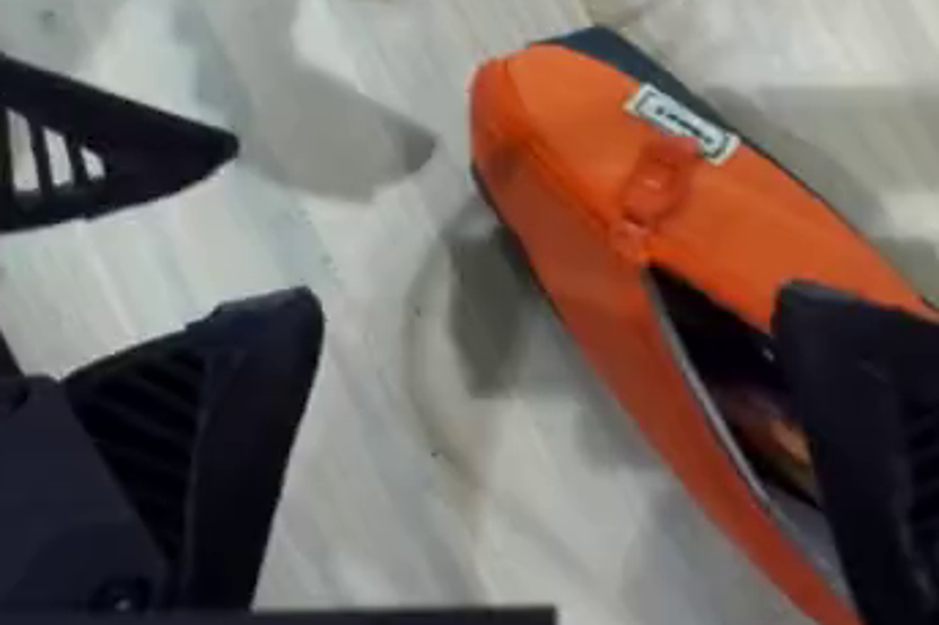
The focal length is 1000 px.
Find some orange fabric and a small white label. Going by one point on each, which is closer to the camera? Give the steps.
Orange fabric: pixel (618, 203), depth ≈ 28.7 cm
Small white label: pixel (653, 105), depth ≈ 33.7 cm
Depths: 28.7 < 33.7
Closer: orange fabric
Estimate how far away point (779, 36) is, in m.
0.368
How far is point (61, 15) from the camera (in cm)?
41.3
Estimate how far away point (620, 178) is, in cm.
29.2
